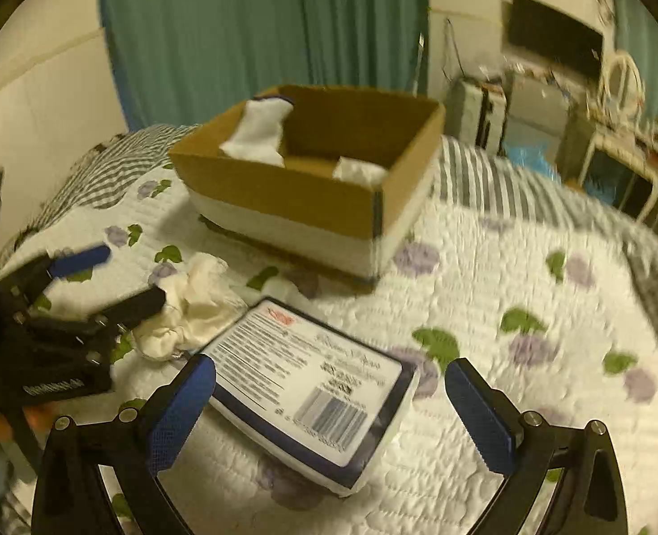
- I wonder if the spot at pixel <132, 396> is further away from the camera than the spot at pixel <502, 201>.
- no
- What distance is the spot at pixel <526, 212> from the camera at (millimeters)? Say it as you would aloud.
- two hundred seventy-five millimetres
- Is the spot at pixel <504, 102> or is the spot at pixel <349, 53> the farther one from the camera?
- the spot at pixel <349, 53>
